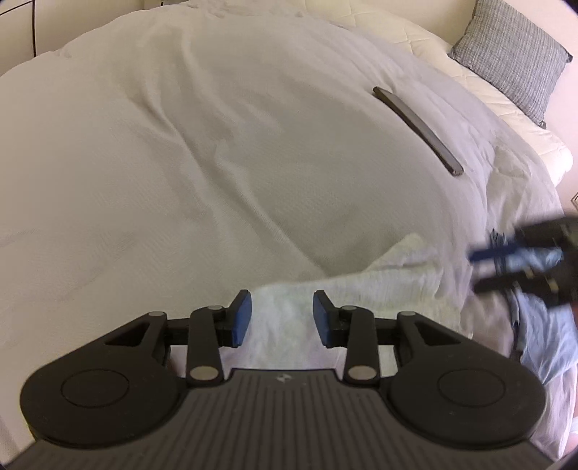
<question>Has the crumpled white textured garment at (361, 289) got more than 30 cm of space between it and the camera? Yes or no?</question>
<answer>No.</answer>
<question>Tell which is farther away: the duvet at (181, 145) or point (128, 215).</question>
<answer>duvet at (181, 145)</answer>
<question>Distance from camera to point (473, 285) minus distance to point (107, 242): what is it, in centimetres?</question>
<answer>6</answer>
<question>Distance of point (363, 344) from the lens, in centimetres?</question>
<answer>7</answer>
<question>Distance, point (363, 344) to the crumpled white textured garment at (361, 289), in centimetres?</question>
<answer>11</answer>
<question>Tell me the distance between point (107, 242) and the duvet at (181, 145). I need it in centimetres.</question>
<answer>12</answer>
<question>Which one is more distant from the lens: point (382, 114) or point (165, 264)?</question>
<answer>point (382, 114)</answer>
